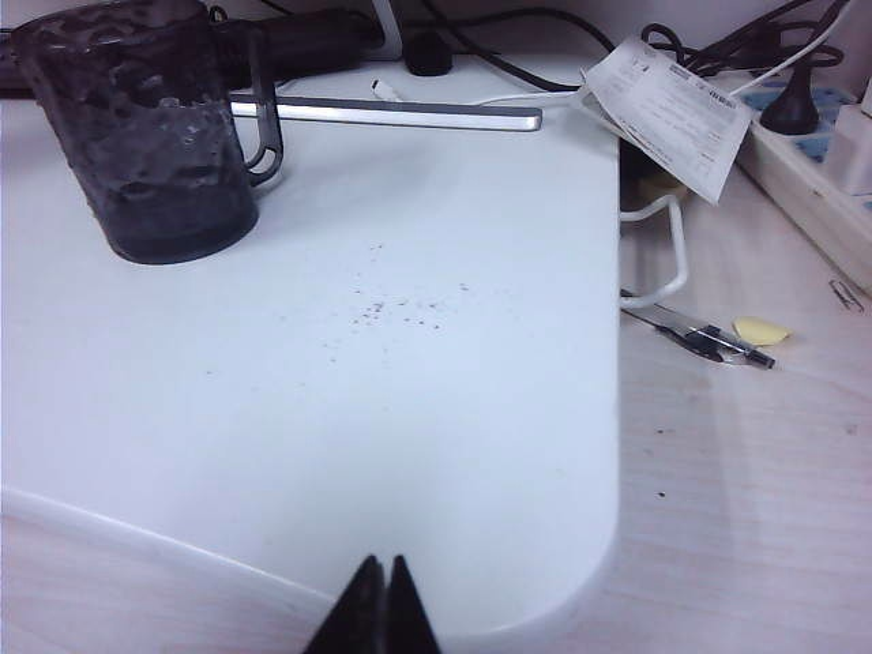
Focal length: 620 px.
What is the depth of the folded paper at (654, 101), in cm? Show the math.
Real size ≈ 10.5 cm
Opposite edges: (600, 63), (734, 158)
Size in the image = √((734 - 600)² + (158 - 63)²) = 164 px
Depth = focal length × real size / size in the image = 620 × 10.5 / 164 = 39.7 cm
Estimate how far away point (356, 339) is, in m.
0.24
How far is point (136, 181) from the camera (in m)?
0.27
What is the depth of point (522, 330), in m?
0.24
